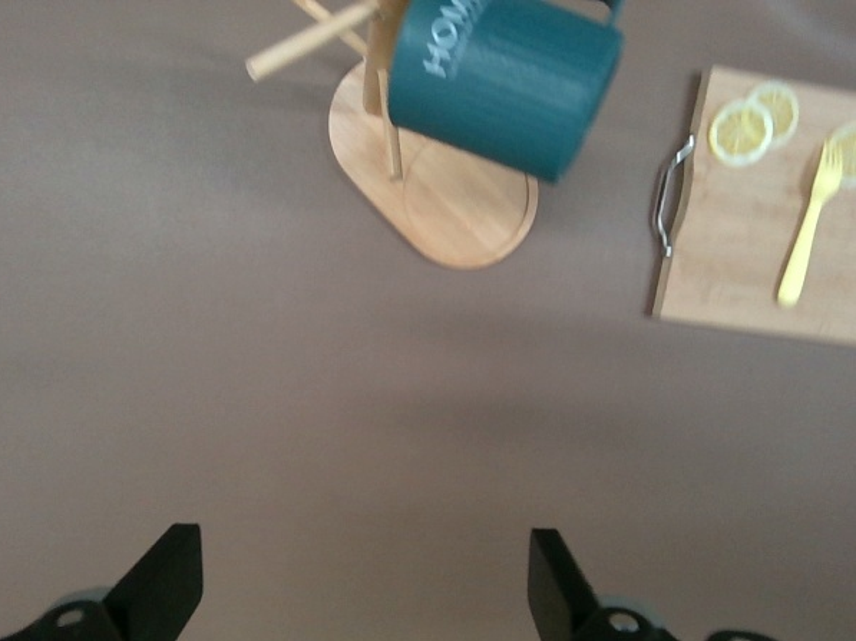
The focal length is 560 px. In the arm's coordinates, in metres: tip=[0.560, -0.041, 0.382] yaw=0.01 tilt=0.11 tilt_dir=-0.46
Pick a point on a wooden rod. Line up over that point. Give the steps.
Wooden rod: pixel (306, 42)
Where the gripper would land: (352, 360)
Gap right in the image ~ -0.019 m
Gap up in the image ~ 0.198 m
Image right, in the arm's axes = (cos(yaw), sin(yaw)) = (cos(0.01), sin(0.01)) = (1.000, 0.010)
Image up, in the arm's axes = (-sin(yaw), cos(yaw)) = (-0.010, 1.000)
Move = gap right * image right + gap up * image up = -0.019 * (1.000, 0.010) + 0.198 * (-0.010, 1.000) = (-0.021, 0.198) m
Goal = tip + move = (0.560, -0.041) + (-0.021, 0.198) = (0.539, 0.157) m
Distance to move = sqrt((-0.021)**2 + 0.198**2) = 0.199 m
Lined up before moving (within 0.02 m)? 0.199 >= 0.02, so no
